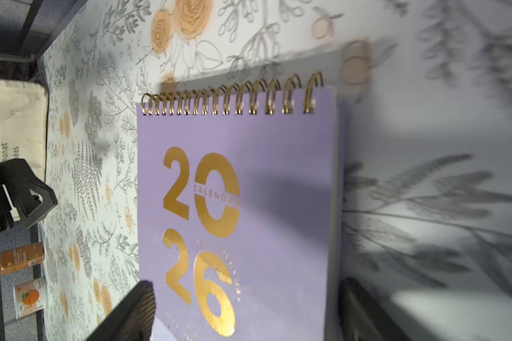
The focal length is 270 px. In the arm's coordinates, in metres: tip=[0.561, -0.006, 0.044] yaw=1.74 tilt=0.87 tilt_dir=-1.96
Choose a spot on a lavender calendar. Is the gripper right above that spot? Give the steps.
Lavender calendar: at (241, 176)
Spot straight below the gripper: (261, 284)
Gap right in the image ≈ -0.011 m
Gap up in the image ≈ 0.037 m
Image right, in the arm's axes = (cos(yaw), sin(yaw)) = (cos(1.74), sin(1.74)) = (-0.168, 0.986)
Image up, in the arm's axes = (-sin(yaw), cos(yaw)) = (-0.986, -0.168)
Move = gap right × image right + gap up × image up = -0.011 × (-0.168, 0.986) + 0.037 × (-0.986, -0.168) = (-0.035, -0.017) m
Goal = tip + move = (0.561, -0.006) + (-0.035, -0.017) = (0.526, -0.023) m
Distance to move = √((-0.035)² + (-0.017)²) = 0.039 m
Lined up (within 0.02 m)? 0.039 ≥ 0.02, so no
